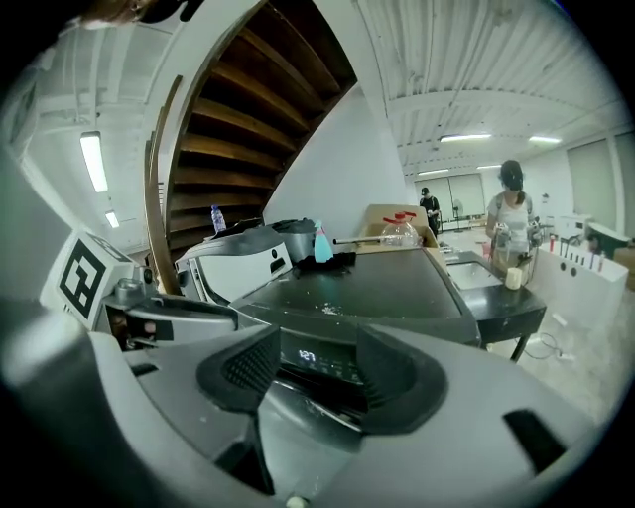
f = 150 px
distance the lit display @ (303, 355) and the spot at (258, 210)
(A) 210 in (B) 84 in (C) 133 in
B
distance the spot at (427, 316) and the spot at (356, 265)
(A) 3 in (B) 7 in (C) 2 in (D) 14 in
D
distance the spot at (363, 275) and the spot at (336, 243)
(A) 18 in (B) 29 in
A
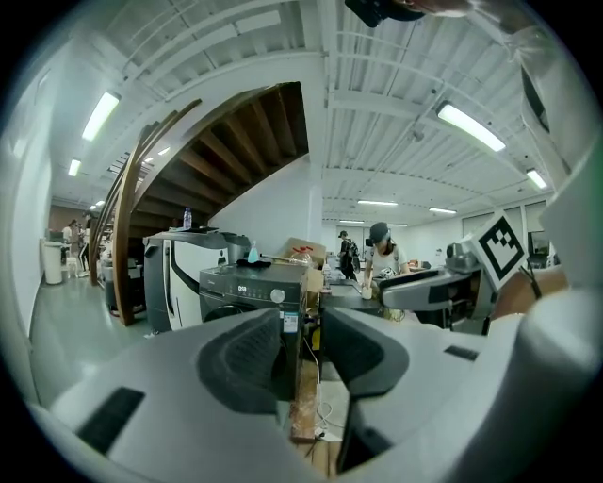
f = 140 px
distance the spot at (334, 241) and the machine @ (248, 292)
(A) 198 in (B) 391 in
A
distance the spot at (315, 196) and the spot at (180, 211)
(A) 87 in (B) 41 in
A
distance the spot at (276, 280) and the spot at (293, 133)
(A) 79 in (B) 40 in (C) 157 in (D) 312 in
A
